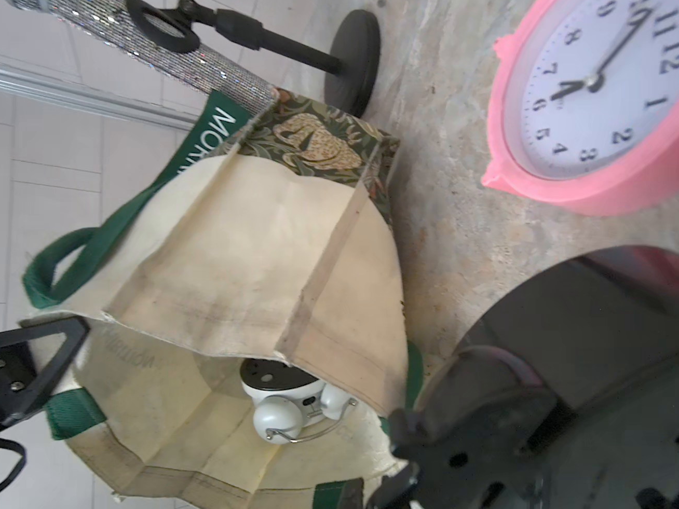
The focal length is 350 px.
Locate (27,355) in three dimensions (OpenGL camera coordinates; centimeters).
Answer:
(-25.0, -7.8, -30.6)

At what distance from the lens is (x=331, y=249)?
0.228 metres

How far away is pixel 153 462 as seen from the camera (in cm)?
32.4

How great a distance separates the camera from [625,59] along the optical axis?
0.146m

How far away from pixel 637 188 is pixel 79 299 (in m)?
0.309

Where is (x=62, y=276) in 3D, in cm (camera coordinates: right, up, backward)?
(-19.4, -1.6, -27.1)

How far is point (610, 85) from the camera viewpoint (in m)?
0.150

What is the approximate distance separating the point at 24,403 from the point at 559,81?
1.385 feet

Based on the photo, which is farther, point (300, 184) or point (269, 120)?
point (269, 120)

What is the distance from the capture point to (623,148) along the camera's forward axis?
14.2 centimetres

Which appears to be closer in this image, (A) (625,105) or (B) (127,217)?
(A) (625,105)

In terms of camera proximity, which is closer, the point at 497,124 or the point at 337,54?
the point at 497,124

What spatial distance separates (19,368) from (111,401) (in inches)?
2.73

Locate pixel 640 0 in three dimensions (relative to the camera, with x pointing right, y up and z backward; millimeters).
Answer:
(124, 97, -141)

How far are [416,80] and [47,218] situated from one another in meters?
0.756

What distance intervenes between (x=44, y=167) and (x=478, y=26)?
0.827m

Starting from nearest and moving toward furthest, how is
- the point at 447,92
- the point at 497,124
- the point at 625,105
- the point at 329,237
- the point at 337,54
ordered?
the point at 625,105
the point at 497,124
the point at 329,237
the point at 447,92
the point at 337,54

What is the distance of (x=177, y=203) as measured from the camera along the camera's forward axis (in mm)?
270

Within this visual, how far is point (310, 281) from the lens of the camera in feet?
0.682

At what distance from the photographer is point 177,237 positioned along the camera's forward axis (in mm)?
246

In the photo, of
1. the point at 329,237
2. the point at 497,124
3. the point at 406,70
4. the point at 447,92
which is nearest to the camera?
the point at 497,124

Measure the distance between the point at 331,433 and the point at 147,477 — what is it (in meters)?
0.163

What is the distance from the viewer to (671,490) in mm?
87
